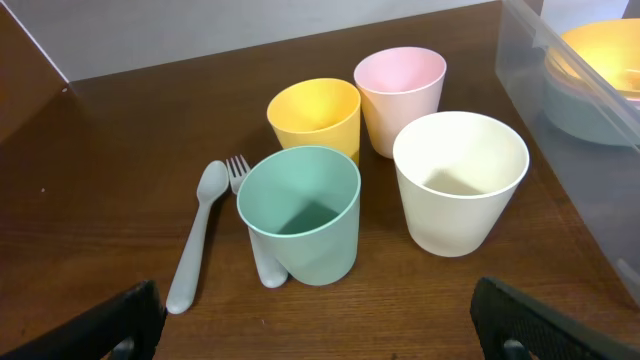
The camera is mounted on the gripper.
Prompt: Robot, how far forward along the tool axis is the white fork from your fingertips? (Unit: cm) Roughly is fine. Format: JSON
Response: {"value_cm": 12}

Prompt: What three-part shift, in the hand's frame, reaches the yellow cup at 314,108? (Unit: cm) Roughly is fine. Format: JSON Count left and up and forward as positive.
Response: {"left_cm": 1, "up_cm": 0, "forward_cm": 23}

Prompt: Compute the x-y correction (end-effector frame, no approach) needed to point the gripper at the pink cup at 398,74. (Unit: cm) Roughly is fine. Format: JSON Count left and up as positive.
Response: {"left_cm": -7, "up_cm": 3}

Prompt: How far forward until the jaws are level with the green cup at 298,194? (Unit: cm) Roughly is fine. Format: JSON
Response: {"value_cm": 15}

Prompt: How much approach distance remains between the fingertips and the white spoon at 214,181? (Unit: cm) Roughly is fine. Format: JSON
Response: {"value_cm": 23}

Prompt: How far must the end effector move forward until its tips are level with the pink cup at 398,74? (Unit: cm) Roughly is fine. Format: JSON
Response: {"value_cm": 25}

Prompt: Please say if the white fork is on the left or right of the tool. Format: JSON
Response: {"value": "left"}

